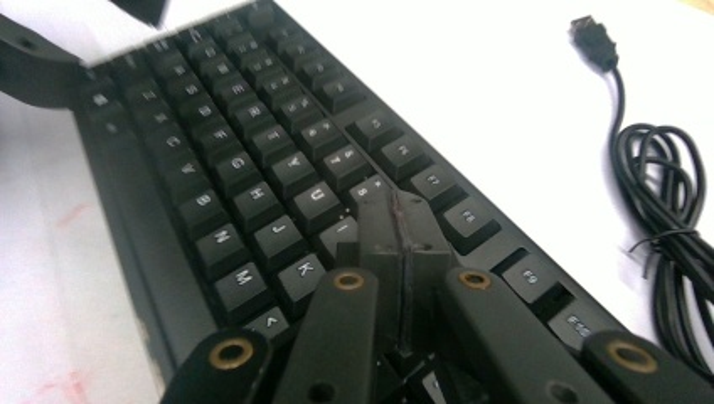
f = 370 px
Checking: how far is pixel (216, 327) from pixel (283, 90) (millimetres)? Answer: 110 millimetres
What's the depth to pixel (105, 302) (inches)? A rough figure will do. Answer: 6 inches
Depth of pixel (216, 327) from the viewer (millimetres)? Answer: 116 millimetres
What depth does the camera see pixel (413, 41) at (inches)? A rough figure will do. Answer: 9 inches
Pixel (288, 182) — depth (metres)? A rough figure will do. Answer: 0.14 metres
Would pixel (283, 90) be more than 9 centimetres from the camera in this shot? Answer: yep
